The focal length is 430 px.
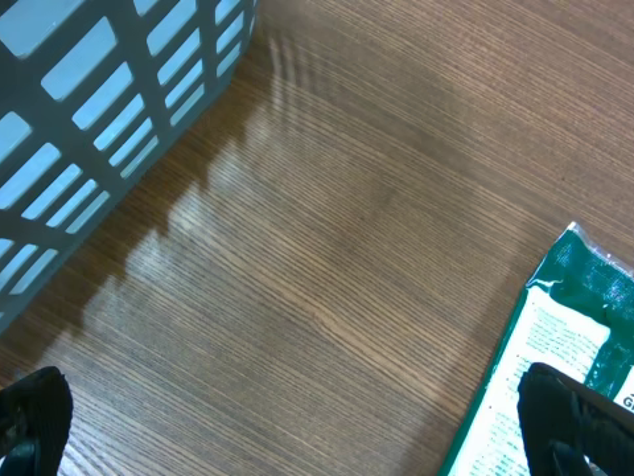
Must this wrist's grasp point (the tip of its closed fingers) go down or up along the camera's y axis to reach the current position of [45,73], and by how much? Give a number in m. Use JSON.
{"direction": "up", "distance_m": 0.078}

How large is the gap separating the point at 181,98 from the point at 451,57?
0.639 ft

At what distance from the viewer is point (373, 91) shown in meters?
0.290

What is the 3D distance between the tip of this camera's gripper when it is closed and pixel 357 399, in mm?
169

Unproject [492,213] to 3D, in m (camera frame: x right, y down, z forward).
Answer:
(0.113, -0.016, 0.284)

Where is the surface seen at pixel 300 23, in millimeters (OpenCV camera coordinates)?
(-12, -147, 293)

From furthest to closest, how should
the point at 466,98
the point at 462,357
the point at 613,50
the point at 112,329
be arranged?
the point at 613,50 > the point at 466,98 > the point at 462,357 > the point at 112,329

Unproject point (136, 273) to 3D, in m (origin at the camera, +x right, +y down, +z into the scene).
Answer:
(-0.107, 0.021, 0.248)

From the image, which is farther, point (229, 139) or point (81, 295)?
point (229, 139)

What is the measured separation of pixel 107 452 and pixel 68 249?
114 mm

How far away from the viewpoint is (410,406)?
0.832 ft

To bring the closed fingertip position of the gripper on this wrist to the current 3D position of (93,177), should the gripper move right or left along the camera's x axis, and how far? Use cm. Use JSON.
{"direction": "left", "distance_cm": 9.1}

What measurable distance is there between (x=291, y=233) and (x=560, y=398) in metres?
0.197

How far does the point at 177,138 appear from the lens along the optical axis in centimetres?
24.7

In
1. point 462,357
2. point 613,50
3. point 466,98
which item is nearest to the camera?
point 462,357

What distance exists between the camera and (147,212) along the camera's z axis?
25.5cm

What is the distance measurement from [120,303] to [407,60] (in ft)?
0.802

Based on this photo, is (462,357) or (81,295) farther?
(462,357)

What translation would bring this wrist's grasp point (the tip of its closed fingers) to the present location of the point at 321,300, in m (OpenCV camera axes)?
(0.008, 0.004, 0.164)

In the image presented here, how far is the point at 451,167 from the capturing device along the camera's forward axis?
0.286m

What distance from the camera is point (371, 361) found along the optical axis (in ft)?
0.839

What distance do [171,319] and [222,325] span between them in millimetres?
30

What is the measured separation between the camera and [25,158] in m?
0.127

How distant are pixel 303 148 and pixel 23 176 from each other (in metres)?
0.170

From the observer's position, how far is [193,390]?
0.240 metres

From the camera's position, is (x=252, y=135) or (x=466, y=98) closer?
(x=252, y=135)

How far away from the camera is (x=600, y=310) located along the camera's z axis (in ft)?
0.878
